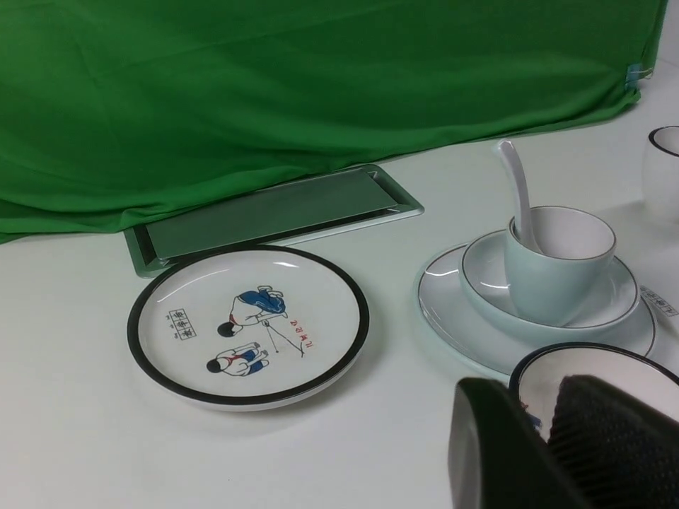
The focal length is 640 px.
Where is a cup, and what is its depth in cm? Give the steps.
Location: (550, 278)
Edge pixels: (544, 324), (567, 207)
Apparent size = √((567 - 544)² + (324 - 207)²) = 119 px
Actual size ≈ 9.1 cm
Depth = focal length × actual size / apparent size = 640 × 9.1 / 119 = 48.9 cm
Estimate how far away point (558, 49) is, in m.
0.78
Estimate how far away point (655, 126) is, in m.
0.81
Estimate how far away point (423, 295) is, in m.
0.52
